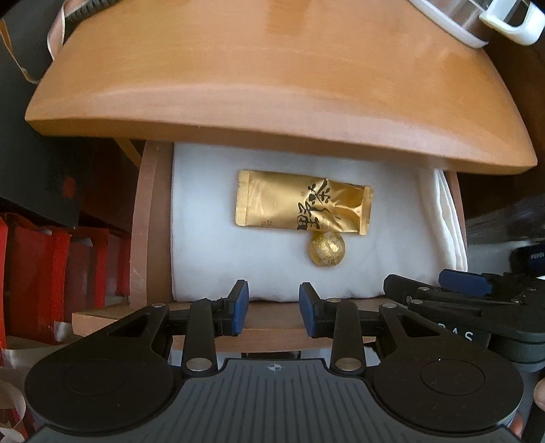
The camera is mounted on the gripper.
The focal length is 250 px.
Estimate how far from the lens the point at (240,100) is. Approximately 11.4 centimeters.
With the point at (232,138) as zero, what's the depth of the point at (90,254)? Approximately 19.2 centimeters.
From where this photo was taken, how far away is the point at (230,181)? Approximately 22.7 centimeters.
